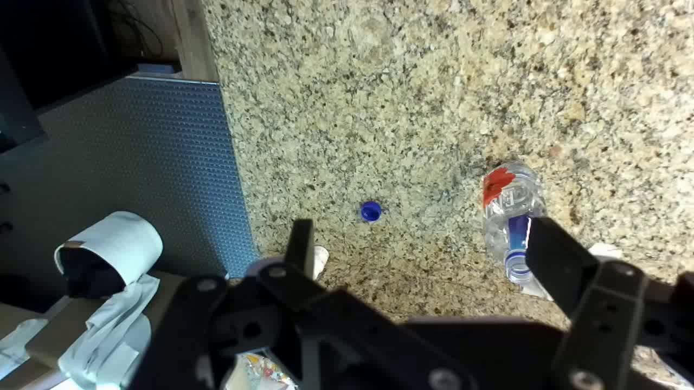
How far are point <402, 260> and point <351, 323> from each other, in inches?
23.1 in
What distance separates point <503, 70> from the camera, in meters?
0.464 m
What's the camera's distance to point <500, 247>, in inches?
17.6 in
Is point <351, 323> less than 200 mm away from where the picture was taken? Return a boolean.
true
